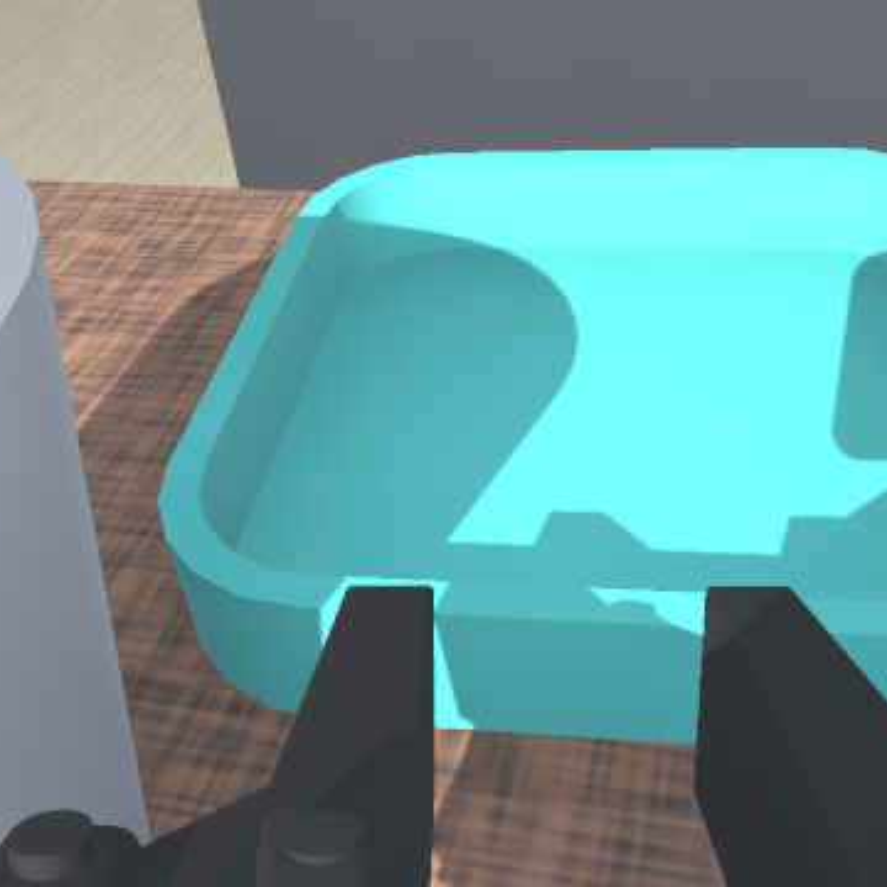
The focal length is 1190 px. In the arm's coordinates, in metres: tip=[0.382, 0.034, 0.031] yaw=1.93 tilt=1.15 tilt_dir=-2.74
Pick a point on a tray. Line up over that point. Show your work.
Tray: pixel (641, 437)
Spot straight below the gripper: (575, 846)
Offset right in the picture: about 0.015 m
Offset up in the picture: about 0.066 m
Picture right, in the arm's axes = (cos(yaw), sin(yaw)) = (cos(1.93), sin(1.93)) = (-0.352, 0.936)
Picture up, in the arm's axes = (-sin(yaw), cos(yaw)) = (-0.936, -0.352)
Move = offset right * picture right + offset up * picture up = 0.015 * (-0.352, 0.936) + 0.066 * (-0.936, -0.352) = (-0.067, -0.009) m
New position = tip + move = (0.382, 0.034) + (-0.067, -0.009) = (0.315, 0.025) m
Distance to move = sqrt((-0.067)^2 + (-0.009)^2) = 0.068 m
Already lined up (within 0.02 m)? 0.068 >= 0.02, so no
